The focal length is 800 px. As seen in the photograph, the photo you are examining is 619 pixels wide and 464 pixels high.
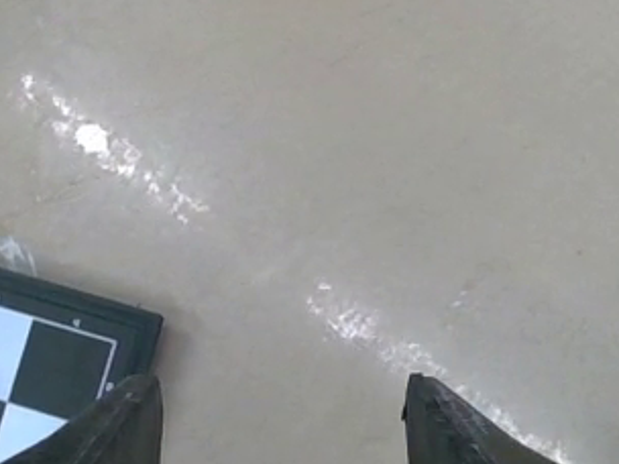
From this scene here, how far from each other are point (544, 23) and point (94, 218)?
211mm

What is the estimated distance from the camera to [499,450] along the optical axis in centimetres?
10.2

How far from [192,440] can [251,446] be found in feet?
0.08

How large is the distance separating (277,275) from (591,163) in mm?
139

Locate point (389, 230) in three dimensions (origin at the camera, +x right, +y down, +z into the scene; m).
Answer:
(0.034, 0.000, 0.340)

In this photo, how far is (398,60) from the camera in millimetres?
352

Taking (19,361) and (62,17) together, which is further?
(62,17)

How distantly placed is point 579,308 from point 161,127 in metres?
0.19

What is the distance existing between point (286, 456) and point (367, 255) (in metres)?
0.09

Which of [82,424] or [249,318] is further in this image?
[249,318]

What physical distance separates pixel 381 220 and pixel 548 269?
0.07 meters

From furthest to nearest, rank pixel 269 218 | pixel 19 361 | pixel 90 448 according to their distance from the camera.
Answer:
pixel 269 218 > pixel 19 361 > pixel 90 448

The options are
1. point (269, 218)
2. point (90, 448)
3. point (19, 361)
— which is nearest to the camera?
point (90, 448)

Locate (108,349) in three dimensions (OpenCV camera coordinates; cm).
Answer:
(-8.0, 4.7, 31.6)

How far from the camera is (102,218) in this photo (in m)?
0.35

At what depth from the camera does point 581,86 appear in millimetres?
346

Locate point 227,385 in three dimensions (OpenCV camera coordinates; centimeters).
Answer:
(-3.5, 6.5, 33.2)

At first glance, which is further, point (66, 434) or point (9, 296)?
point (9, 296)

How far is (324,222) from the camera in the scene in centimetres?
34.1

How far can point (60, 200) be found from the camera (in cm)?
34.8

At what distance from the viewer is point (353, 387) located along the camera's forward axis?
12.96 inches

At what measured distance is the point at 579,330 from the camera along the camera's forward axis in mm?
329

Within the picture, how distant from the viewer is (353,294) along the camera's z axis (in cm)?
33.6
